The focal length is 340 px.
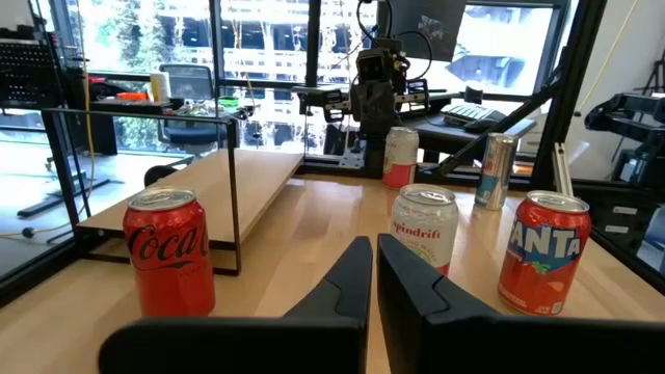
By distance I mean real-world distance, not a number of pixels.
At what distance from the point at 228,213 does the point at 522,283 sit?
1.161 feet

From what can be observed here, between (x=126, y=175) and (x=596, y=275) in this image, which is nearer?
(x=596, y=275)

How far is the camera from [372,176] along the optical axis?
751mm

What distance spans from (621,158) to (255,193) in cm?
369.3

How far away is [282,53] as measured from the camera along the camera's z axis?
313.7 centimetres

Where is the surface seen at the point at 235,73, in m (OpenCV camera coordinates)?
(-0.954, -1.120, 3.193)

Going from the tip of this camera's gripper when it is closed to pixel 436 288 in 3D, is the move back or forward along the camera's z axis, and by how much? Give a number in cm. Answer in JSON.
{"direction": "back", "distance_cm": 4.0}

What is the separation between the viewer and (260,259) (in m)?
0.428

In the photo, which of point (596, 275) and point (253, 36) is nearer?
point (596, 275)

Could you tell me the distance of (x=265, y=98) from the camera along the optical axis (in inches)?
127.29

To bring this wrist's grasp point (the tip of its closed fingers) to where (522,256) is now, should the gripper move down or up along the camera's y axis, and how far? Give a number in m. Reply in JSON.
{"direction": "down", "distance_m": 0.047}

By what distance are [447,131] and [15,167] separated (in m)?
4.040

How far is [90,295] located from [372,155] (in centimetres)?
55.6

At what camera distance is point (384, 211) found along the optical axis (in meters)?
0.587

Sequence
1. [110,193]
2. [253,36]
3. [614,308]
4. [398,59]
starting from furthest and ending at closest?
[253,36] > [110,193] > [398,59] > [614,308]

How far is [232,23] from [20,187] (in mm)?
2307

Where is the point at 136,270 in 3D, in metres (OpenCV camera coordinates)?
(-0.170, 0.068, 0.286)

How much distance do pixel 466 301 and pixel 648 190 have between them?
917 millimetres

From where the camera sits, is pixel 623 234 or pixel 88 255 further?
pixel 623 234

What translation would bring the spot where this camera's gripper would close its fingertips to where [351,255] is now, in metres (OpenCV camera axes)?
(-0.006, -0.002, -0.021)

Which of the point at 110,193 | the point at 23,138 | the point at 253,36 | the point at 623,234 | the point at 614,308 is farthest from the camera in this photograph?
the point at 23,138

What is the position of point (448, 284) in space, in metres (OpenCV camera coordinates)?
(0.024, 0.020, 0.071)

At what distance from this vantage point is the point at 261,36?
308.8 cm

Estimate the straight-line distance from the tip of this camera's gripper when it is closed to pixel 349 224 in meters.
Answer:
0.423

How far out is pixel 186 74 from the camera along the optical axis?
2937 millimetres

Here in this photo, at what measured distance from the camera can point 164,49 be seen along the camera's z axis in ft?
10.188

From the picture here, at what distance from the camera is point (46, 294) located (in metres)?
0.342
